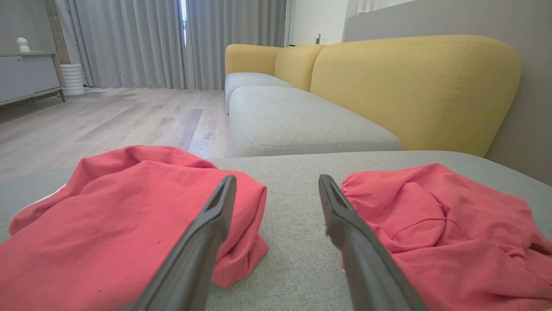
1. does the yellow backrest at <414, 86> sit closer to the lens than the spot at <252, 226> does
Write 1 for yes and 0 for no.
0
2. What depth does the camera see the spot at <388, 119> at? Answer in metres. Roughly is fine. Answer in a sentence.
The distance between the lens and the spot at <388, 119> is 0.82 metres.
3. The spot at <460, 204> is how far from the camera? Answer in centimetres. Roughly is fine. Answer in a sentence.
The spot at <460, 204> is at a depth of 22 centimetres.
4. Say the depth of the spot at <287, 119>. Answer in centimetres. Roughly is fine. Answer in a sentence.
The depth of the spot at <287, 119> is 72 centimetres.
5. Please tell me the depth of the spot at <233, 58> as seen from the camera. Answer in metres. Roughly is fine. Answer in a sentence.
The depth of the spot at <233, 58> is 2.44 metres.
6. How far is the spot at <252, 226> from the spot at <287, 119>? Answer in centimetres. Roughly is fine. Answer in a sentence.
The direct distance between the spot at <252, 226> and the spot at <287, 119> works out to 59 centimetres.
